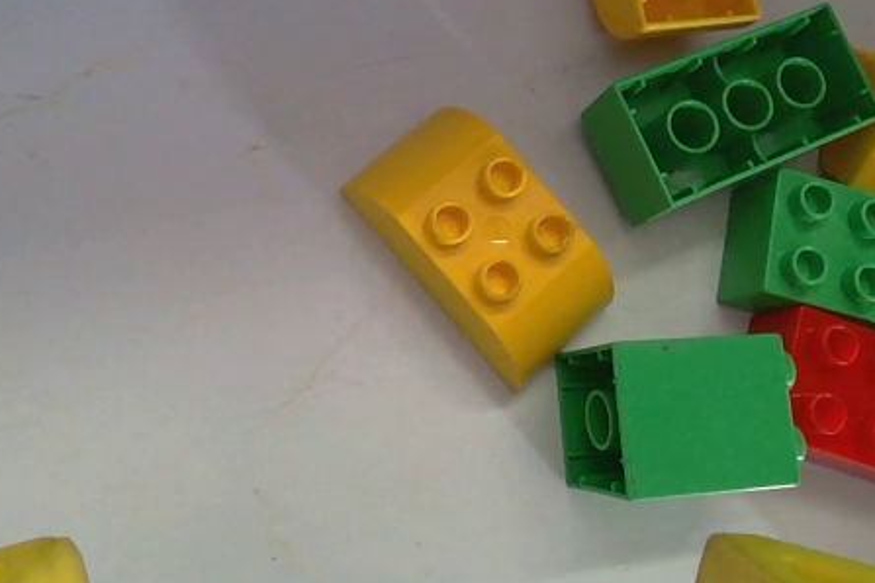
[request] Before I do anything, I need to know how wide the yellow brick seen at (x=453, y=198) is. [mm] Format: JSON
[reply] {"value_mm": 34}
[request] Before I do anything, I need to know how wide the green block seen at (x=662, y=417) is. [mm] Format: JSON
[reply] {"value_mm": 31}
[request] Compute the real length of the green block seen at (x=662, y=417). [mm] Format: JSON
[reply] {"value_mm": 48}
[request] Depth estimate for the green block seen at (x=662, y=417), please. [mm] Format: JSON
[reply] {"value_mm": 155}
